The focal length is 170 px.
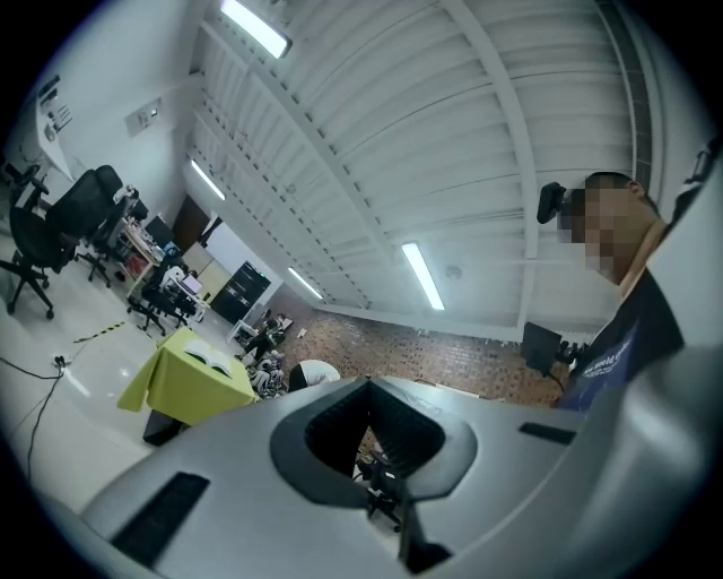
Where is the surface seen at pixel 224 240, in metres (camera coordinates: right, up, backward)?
(-6.436, 2.343, -6.380)

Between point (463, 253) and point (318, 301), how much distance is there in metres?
4.56

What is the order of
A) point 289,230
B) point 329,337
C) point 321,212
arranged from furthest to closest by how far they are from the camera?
point 329,337 → point 289,230 → point 321,212

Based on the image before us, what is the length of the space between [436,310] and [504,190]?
2225mm

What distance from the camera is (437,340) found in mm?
2668

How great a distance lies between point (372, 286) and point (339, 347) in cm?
158.7

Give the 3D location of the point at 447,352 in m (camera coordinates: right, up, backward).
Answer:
(1.296, -0.953, -2.446)

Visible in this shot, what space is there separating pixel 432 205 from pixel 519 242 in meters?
1.03

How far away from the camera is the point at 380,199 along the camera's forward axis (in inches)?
74.41

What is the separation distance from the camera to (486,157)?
103.8cm

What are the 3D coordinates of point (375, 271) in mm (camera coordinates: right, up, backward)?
(196, 357, -3117)

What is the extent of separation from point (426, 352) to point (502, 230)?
2.08 meters

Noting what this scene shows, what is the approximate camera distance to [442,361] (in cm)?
240.1

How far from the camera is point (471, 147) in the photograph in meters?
1.04

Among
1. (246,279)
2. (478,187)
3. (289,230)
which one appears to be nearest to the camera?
(478,187)

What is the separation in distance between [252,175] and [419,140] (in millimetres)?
2651

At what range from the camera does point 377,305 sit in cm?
414.5

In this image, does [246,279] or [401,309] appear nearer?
[401,309]

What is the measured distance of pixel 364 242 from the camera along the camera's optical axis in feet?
8.57

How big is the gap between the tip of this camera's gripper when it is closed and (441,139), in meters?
1.80

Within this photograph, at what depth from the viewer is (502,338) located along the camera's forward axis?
208.2 cm

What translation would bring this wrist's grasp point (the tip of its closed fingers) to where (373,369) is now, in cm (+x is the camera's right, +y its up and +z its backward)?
(14.5, -136.5, -284.8)

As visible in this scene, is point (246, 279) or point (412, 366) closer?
point (412, 366)

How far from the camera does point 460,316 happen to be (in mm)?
2818

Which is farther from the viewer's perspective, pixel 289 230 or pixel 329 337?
pixel 329 337

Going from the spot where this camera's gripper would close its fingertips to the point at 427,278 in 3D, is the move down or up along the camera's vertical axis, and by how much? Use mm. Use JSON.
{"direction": "up", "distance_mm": 202}

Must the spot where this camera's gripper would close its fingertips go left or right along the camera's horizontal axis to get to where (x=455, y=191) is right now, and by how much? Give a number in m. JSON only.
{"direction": "right", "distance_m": 0.873}
